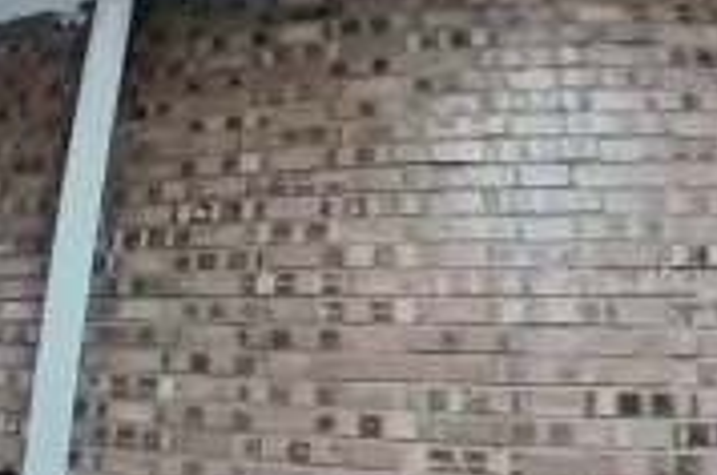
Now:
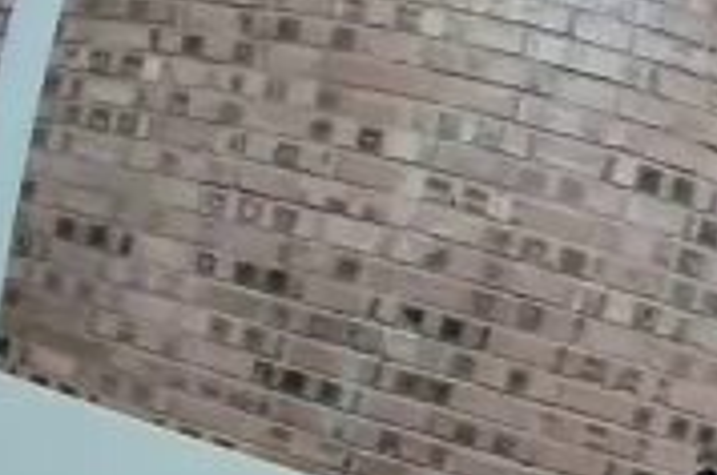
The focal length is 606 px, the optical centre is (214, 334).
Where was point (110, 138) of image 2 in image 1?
[138, 455]
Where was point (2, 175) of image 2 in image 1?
out of view
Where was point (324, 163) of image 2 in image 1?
[333, 453]
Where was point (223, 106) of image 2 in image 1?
[234, 415]
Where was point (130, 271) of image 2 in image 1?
out of view
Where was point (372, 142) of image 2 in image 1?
[373, 428]
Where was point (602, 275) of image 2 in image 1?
out of view
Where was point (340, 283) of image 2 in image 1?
out of view
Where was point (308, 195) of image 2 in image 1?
out of view
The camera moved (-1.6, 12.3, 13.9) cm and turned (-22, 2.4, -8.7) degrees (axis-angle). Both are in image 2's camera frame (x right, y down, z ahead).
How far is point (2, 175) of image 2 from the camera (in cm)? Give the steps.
Match in image 1: out of view, so can't triangulate
Estimated depth: about 111.9 cm
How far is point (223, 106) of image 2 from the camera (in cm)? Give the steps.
Match in image 1: (234, 415)
Lens distortion: too large to triangulate
Estimated depth: about 115.2 cm
